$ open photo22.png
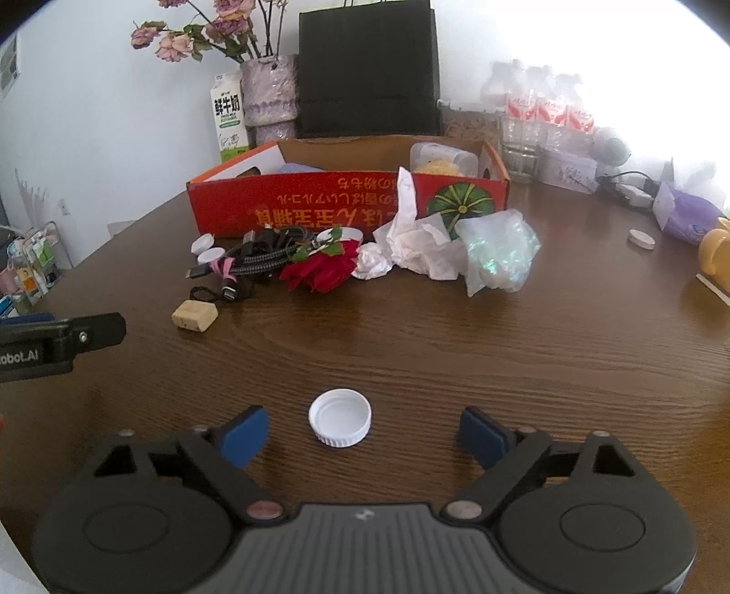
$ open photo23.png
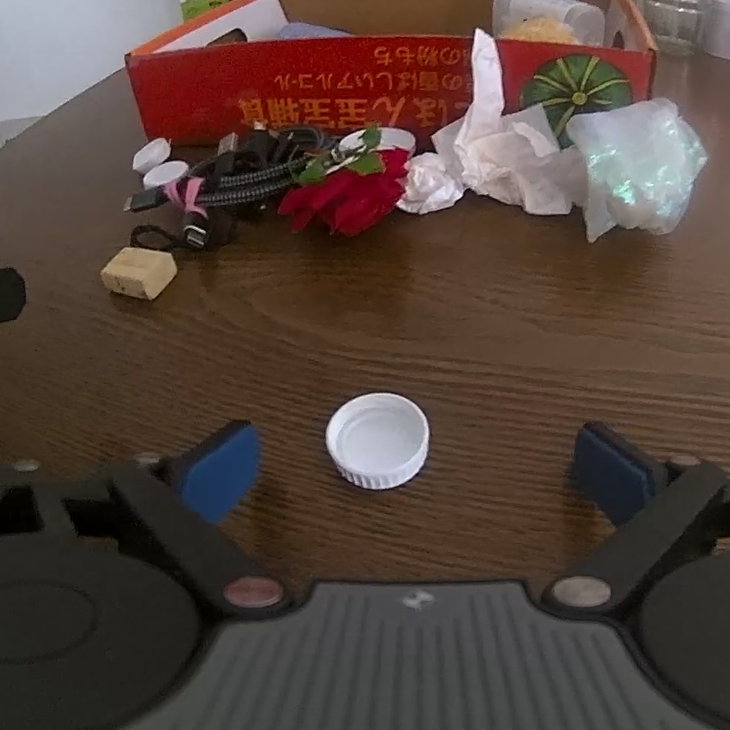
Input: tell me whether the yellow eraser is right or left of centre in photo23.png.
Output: Left
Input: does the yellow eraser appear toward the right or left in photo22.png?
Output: Left
